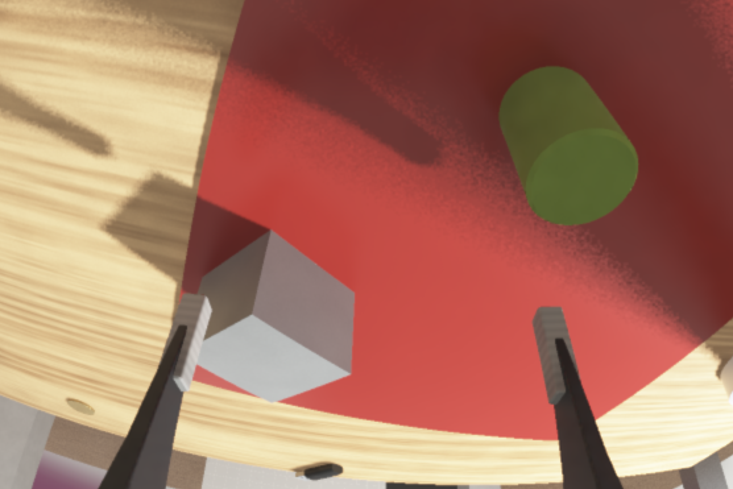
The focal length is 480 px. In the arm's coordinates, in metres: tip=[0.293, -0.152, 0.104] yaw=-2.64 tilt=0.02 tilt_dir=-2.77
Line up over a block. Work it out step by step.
Block: at (276, 322)
Where the gripper would land: (373, 216)
Offset right in the image ≈ -0.030 m
Offset up in the image ≈ -0.015 m
Image right, in the arm's axes = (cos(yaw), sin(yaw)) = (cos(-2.64), sin(-2.64)) = (-0.877, -0.481)
Image up, in the arm's axes = (-sin(yaw), cos(yaw)) = (0.481, -0.877)
Move = offset right * image right + offset up * image up = -0.030 * (-0.877, -0.481) + (-0.015) * (0.481, -0.877) = (0.019, 0.028) m
New position = tip + move = (0.293, -0.152) + (0.019, 0.028) = (0.312, -0.124) m
Distance to move = sqrt(0.019^2 + 0.028^2) = 0.034 m
Lined up before the move (within 0.02 m)? 0.034 >= 0.02, so no
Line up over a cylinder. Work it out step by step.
Cylinder: at (566, 146)
Where the gripper would land: (373, 216)
Offset right in the image ≈ 0.043 m
Offset up in the image ≈ 0.055 m
Image right, in the arm's axes = (cos(yaw), sin(yaw)) = (cos(-2.64), sin(-2.64)) = (-0.877, -0.481)
Image up, in the arm's axes = (-sin(yaw), cos(yaw)) = (0.481, -0.877)
Move = offset right * image right + offset up * image up = 0.043 * (-0.877, -0.481) + 0.055 * (0.481, -0.877) = (-0.011, -0.069) m
New position = tip + move = (0.293, -0.152) + (-0.011, -0.069) = (0.282, -0.221) m
Distance to move = sqrt((-0.011)^2 + (-0.069)^2) = 0.070 m
Lined up before the move (within 0.02 m)? 0.070 >= 0.02, so no
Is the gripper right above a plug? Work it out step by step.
Plug: at (321, 472)
Where the gripper would land: (373, 216)
Offset right in the image ≈ -0.034 m
Offset up in the image ≈ -0.271 m
Image right, in the arm's axes = (cos(yaw), sin(yaw)) = (cos(-2.64), sin(-2.64)) = (-0.877, -0.481)
Image up, in the arm's axes = (-sin(yaw), cos(yaw)) = (0.481, -0.877)
Move = offset right * image right + offset up * image up = -0.034 * (-0.877, -0.481) + (-0.271) * (0.481, -0.877) = (-0.101, 0.254) m
New position = tip + move = (0.293, -0.152) + (-0.101, 0.254) = (0.192, 0.102) m
Distance to move = sqrt((-0.101)^2 + 0.254^2) = 0.273 m
Lined up (within 0.02 m)? 0.273 >= 0.02, so no
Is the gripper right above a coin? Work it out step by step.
Coin: at (81, 406)
Where the gripper would land: (373, 216)
Offset right in the image ≈ -0.219 m
Offset up in the image ≈ -0.208 m
Image right, in the arm's axes = (cos(yaw), sin(yaw)) = (cos(-2.64), sin(-2.64)) = (-0.877, -0.481)
Image up, in the arm's axes = (-sin(yaw), cos(yaw)) = (0.481, -0.877)
Move = offset right * image right + offset up * image up = -0.219 * (-0.877, -0.481) + (-0.208) * (0.481, -0.877) = (0.092, 0.288) m
New position = tip + move = (0.293, -0.152) + (0.092, 0.288) = (0.385, 0.136) m
Distance to move = sqrt(0.092^2 + 0.288^2) = 0.302 m
Lined up (within 0.02 m)? 0.302 >= 0.02, so no
